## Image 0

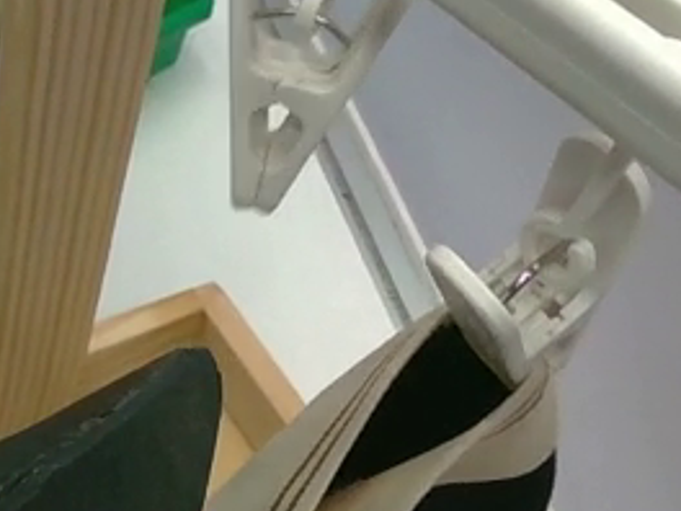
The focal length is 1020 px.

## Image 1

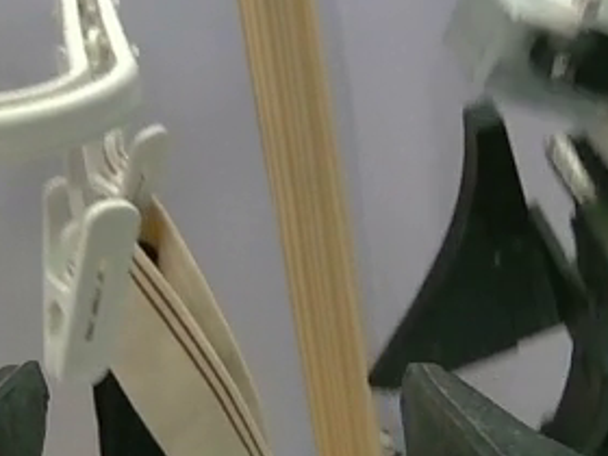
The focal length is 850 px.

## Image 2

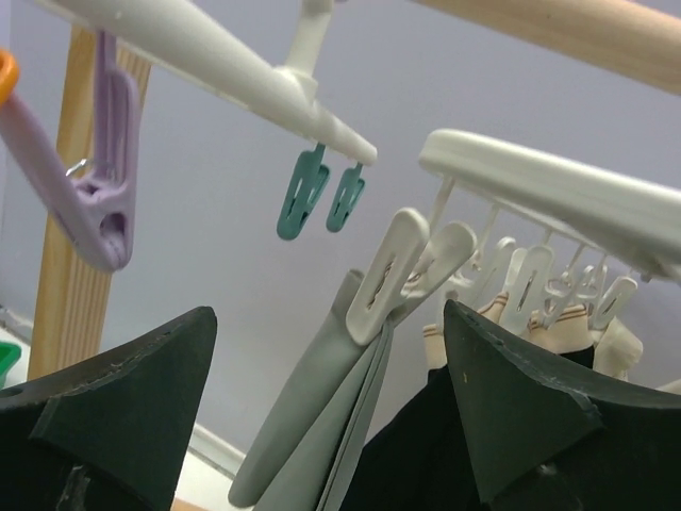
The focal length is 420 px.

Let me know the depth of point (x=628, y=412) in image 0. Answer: 53.5 cm
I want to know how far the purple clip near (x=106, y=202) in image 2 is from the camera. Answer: 11.8 cm
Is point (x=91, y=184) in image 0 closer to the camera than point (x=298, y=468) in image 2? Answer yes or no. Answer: no
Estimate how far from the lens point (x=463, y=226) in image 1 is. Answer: 30.8 cm
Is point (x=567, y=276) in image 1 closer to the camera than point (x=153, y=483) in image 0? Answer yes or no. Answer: no
